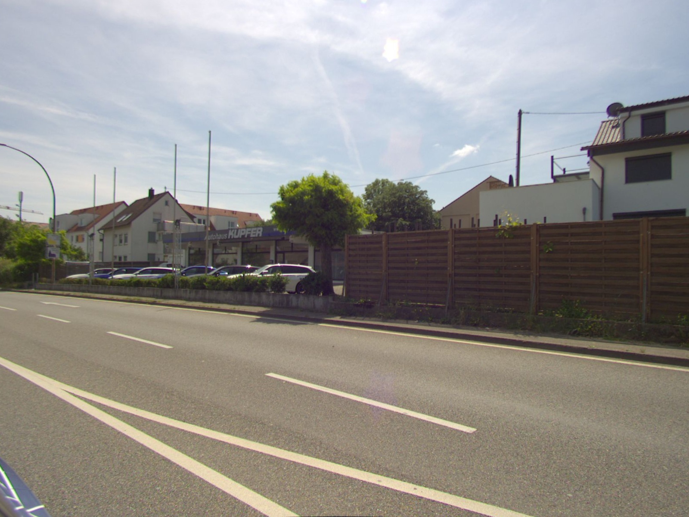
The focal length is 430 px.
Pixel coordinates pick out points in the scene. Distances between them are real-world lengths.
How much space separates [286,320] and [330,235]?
3.34m

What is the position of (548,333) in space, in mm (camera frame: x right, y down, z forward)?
(3872, 1386, 8181)

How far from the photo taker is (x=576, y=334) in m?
7.96

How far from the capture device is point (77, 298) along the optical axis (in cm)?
2274

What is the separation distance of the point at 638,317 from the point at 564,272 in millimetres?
1487

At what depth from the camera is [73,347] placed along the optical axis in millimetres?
8225

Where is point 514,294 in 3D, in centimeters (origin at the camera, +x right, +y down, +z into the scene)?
(360, 75, 914)

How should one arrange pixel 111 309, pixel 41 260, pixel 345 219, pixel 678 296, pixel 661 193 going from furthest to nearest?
pixel 41 260 → pixel 661 193 → pixel 111 309 → pixel 345 219 → pixel 678 296

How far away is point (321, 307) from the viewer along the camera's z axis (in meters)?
12.7

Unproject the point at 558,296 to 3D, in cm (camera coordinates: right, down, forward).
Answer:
(426, 73, 860)

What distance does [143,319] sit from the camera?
12514 millimetres

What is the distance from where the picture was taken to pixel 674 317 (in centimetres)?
740

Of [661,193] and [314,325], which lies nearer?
[314,325]

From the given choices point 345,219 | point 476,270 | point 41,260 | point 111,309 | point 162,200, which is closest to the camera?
point 476,270

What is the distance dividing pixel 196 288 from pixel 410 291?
10638mm

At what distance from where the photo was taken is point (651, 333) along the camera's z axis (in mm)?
7358

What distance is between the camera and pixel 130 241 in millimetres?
54637

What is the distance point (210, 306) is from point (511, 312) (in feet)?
35.0

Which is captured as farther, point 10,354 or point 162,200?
point 162,200

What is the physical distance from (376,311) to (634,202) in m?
15.6

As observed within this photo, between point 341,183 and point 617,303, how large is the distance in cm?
854

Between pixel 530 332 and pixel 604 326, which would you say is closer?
pixel 604 326

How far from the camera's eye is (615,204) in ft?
66.0
